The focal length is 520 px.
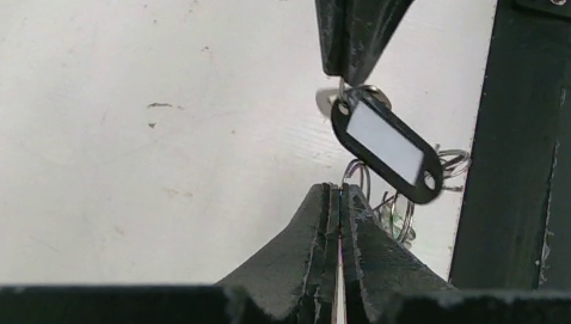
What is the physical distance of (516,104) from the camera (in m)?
0.376

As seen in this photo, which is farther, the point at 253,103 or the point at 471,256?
the point at 253,103

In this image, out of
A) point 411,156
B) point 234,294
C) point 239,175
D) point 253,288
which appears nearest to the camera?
point 234,294

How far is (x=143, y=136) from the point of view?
1.287 ft

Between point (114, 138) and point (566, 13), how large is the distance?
0.362 m

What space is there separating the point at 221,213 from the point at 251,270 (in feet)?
0.946

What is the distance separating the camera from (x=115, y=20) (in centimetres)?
42.0

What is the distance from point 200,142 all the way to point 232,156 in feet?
0.085

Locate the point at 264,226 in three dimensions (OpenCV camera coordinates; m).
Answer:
(-0.013, 0.044, 0.368)

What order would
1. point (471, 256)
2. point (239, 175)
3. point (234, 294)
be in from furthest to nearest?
1. point (239, 175)
2. point (471, 256)
3. point (234, 294)

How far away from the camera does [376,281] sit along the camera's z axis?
0.079 m

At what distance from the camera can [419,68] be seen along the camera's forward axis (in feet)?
1.282

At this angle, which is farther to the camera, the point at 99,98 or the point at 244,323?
the point at 99,98

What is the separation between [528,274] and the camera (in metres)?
0.345

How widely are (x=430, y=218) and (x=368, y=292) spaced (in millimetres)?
303

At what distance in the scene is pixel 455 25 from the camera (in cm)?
39.8

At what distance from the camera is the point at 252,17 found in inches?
16.24

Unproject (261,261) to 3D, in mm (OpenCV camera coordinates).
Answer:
(-4, 17, 92)

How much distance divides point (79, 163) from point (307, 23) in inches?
7.81

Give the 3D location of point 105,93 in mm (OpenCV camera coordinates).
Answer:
(-133, -51, 404)

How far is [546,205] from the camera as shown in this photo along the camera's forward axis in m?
0.356

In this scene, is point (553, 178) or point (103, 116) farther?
point (103, 116)

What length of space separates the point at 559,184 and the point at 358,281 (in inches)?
13.24
